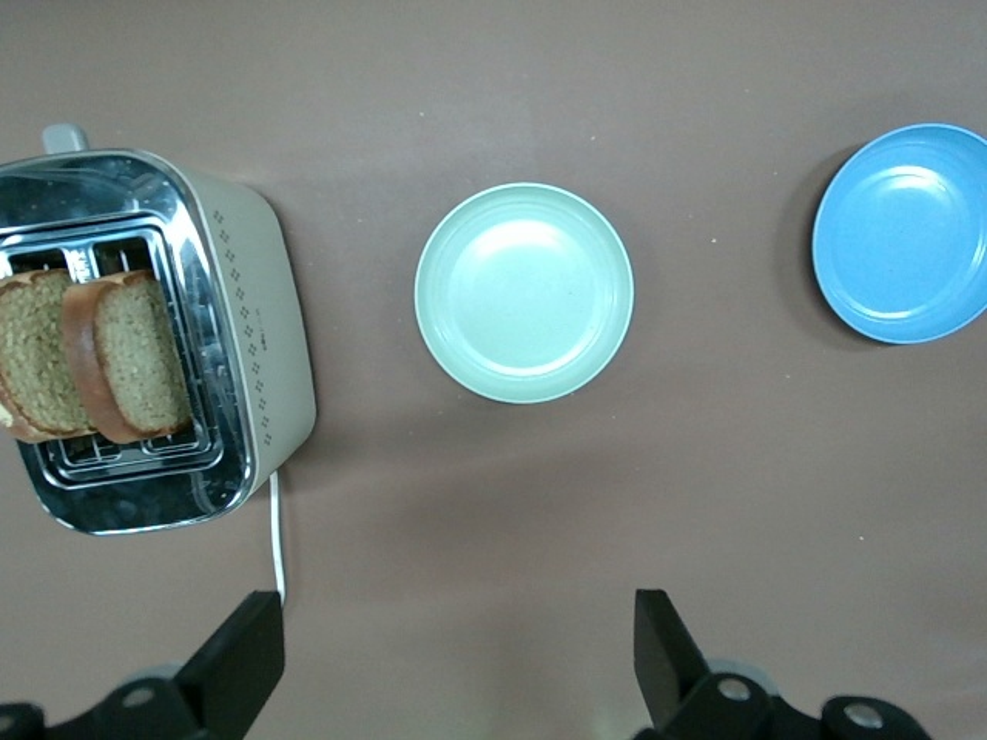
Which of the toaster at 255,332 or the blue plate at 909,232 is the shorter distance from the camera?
toaster

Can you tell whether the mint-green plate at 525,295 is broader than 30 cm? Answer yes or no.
No.

